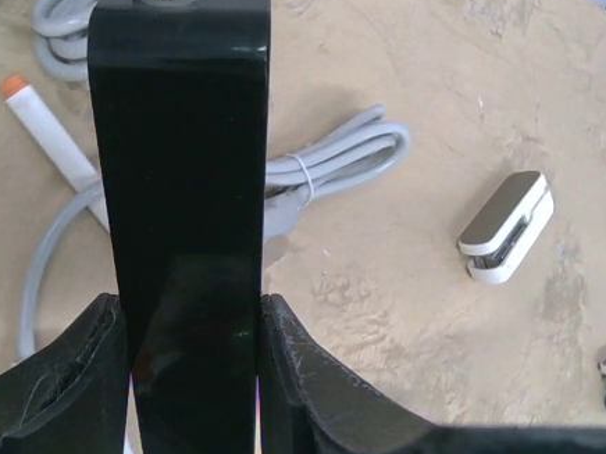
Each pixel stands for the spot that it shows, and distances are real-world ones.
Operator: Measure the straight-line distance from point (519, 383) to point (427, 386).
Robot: 0.124 m
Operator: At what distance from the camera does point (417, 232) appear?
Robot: 0.435 m
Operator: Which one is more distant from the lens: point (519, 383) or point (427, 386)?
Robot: point (519, 383)
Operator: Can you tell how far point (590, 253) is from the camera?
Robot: 0.619 m
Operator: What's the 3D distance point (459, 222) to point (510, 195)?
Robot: 0.052 m
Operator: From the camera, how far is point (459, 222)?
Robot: 0.470 m
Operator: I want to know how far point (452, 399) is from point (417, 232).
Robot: 0.129 m
